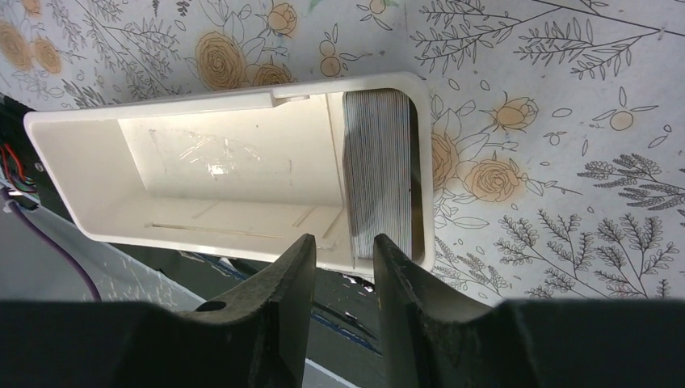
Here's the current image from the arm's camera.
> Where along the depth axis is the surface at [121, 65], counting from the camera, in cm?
26.2 cm
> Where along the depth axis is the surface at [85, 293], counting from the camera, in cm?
45.6 cm
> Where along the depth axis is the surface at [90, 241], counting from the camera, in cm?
39.3 cm
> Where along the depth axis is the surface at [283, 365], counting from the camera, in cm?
7.6 cm
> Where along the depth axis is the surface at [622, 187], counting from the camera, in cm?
17.8 cm
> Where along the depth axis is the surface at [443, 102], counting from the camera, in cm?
19.1 cm
